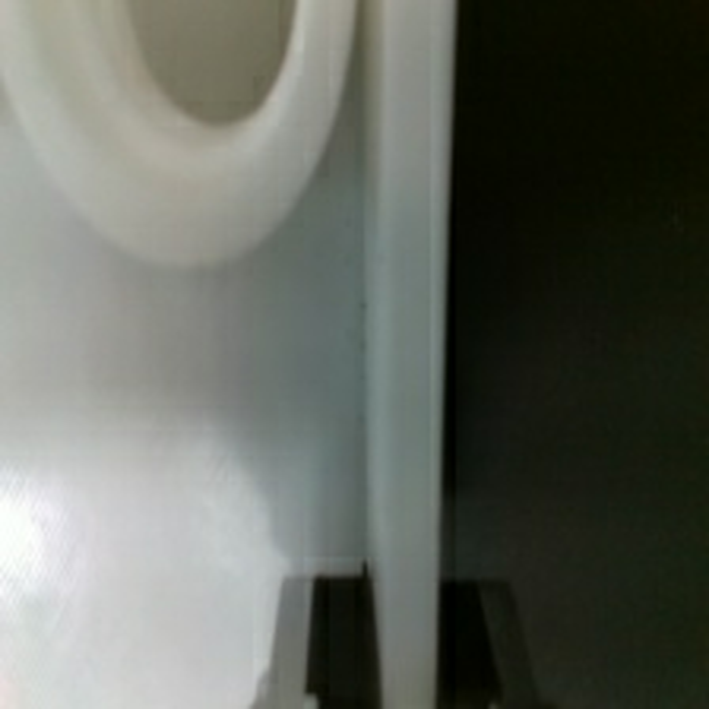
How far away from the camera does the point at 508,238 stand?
116 millimetres

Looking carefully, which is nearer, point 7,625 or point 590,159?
point 7,625

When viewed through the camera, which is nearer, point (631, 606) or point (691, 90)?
point (691, 90)

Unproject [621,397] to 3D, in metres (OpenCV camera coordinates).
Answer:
(0.066, 0.007, 0.126)

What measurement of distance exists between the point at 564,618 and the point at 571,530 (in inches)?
0.60

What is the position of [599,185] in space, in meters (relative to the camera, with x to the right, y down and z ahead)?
(0.055, -0.021, 0.116)

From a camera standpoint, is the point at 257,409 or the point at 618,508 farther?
the point at 618,508

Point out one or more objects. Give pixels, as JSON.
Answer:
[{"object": "wall", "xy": [406, 318]}, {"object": "round socket", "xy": [207, 112]}]

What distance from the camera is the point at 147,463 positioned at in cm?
8.7

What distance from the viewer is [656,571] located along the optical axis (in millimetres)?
136

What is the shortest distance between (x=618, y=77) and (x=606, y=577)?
73 millimetres

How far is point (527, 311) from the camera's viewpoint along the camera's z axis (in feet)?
0.393

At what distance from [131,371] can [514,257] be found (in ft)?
0.272

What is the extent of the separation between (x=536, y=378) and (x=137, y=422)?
89 millimetres

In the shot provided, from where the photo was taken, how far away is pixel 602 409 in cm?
12.6

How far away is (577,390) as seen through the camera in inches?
4.90

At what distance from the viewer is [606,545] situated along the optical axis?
0.133 metres

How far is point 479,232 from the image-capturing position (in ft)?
0.379
